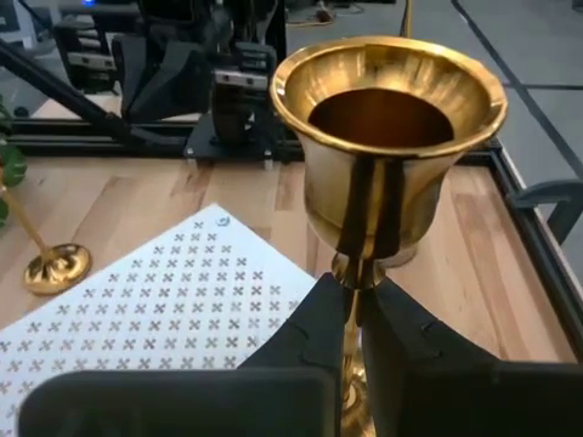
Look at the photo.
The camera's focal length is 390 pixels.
What is the distance between the camera and the cup at pixel (389, 134) in cm? A rough figure will do. about 10 cm
Ranking the spot at pixel (15, 95) and the spot at pixel (74, 323) by distance from the camera, which comes out farther? the spot at pixel (15, 95)
How far is the spot at pixel (46, 55) from me, looking through this camera in cm? A rough figure will do. about 233 cm
quick q: the spot at pixel (526, 217) farther from cam than the spot at pixel (552, 90)? no
what is distance of the spot at pixel (374, 261) to the camera
Measure in cm. A rough figure will do. about 9 cm
the camera and the spot at pixel (347, 62) less than 5 cm apart? no
